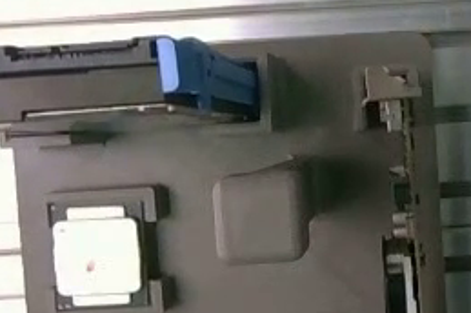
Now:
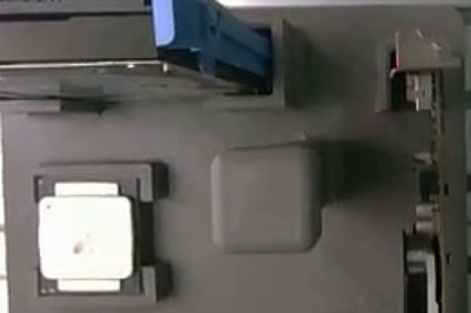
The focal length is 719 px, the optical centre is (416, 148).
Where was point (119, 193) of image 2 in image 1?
[125, 215]
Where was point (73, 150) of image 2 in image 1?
[81, 177]
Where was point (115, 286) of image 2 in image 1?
[125, 300]
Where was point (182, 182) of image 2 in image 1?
[182, 202]
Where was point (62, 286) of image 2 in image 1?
[77, 302]
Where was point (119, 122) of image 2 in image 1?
[122, 151]
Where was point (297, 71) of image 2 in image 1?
[281, 98]
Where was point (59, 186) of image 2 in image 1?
[70, 211]
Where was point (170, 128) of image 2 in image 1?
[168, 153]
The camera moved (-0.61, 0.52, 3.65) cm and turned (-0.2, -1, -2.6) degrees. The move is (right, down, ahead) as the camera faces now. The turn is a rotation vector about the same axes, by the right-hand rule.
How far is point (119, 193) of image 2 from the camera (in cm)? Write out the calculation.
Same point in image 1: (125, 215)
Lens distortion: small
Corrected for the turn = (125, 215) rotated by (0.2, 1, 2.6) degrees = (137, 199)
Parallax in x = 137 - 119 = 18 px
Pixels from centre = 137 - 416 = -279 px
Depth = (focal length · move right - pixels from centre · move ahead) / parallax = (719 · (-0.61) - (-279) · 3.65) / 18 = (-438.59 - (-1018.35)) / 18 = 579.76 / 18 = 32.2 cm
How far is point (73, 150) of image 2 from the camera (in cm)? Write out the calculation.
Same point in image 1: (81, 177)
Lens distortion: small
Corrected for the turn = (81, 177) rotated by (0.2, 1, 2.6) degrees = (95, 159)
Parallax in x = 95 - 73 = 22 px
Pixels from centre = 95 - 416 = -321 px
Depth = (focal length · move right - pixels from centre · move ahead) / parallax = (719 · (-0.61) - (-321) · 3.65) / 22 = (-438.59 - (-1171.65)) / 22 = 733.06 / 22 = 33.3 cm
